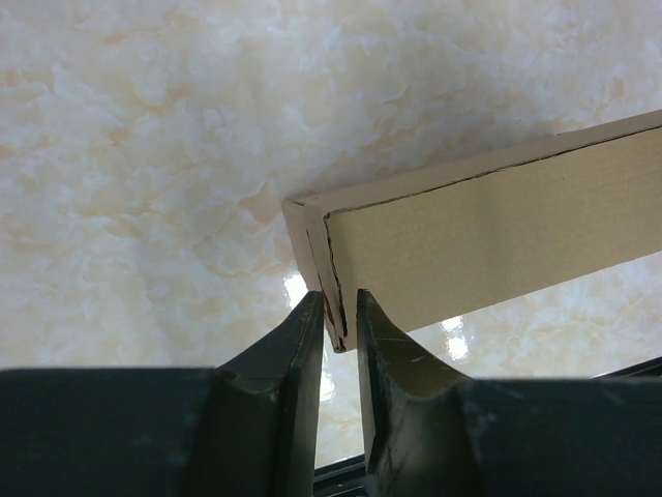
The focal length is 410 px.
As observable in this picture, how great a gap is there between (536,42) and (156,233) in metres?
0.373

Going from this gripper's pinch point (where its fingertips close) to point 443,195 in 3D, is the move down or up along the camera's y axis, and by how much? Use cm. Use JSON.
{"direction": "up", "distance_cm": 4.0}

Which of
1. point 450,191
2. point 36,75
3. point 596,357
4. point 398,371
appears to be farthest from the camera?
point 596,357

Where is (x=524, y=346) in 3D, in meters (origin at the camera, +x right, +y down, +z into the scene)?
(0.183, 0.094, 0.391)

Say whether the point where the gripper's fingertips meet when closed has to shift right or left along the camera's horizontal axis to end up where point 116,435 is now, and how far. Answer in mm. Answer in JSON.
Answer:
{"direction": "left", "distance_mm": 18}

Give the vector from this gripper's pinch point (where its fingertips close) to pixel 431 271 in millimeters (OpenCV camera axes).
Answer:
(39, -10, 18)

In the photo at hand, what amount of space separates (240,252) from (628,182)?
0.874 feet

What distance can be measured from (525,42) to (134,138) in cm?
34.8

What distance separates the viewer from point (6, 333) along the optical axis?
0.315 metres

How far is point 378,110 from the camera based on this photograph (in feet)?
1.136

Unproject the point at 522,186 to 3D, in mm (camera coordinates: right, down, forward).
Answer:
(77, -26, 165)

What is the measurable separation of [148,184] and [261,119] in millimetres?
105

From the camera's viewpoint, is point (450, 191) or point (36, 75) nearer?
point (450, 191)

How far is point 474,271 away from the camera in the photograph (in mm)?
172

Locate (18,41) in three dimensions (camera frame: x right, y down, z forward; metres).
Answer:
(-0.237, -0.154, 0.299)

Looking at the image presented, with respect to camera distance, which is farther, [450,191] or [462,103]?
[462,103]

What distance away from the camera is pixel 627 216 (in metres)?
0.181

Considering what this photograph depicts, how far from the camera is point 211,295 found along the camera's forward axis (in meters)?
0.338

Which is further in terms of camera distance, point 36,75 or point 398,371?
point 36,75

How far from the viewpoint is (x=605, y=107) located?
0.381 m

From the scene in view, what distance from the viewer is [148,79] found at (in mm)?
315

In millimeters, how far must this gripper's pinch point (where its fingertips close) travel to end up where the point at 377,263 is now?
24

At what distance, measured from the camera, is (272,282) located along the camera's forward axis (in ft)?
1.132

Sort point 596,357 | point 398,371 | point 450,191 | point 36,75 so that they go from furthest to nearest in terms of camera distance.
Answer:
point 596,357 > point 36,75 > point 450,191 > point 398,371

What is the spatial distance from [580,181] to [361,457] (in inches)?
12.34

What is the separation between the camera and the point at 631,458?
0.030 meters

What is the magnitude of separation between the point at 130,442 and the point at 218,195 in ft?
1.039
